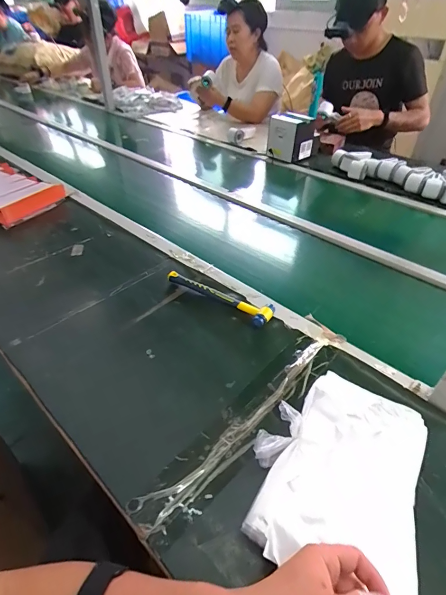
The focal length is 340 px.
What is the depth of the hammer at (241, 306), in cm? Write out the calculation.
Opposite edges: (168, 280), (273, 316)
Physical size across the view ≈ 23.2 cm
Apparent size = √((273 - 168)² + (316 - 280)²) = 111 px
Depth = focal length × physical size / apparent size = 340 × 23.2 / 111 = 71.1 cm
